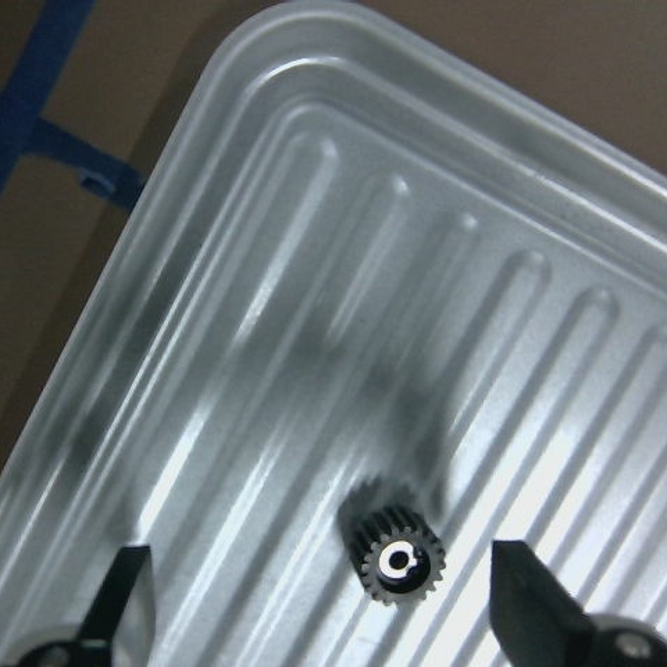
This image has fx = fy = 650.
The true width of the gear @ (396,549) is 2.1 cm.
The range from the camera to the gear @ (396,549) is 15.5 cm.
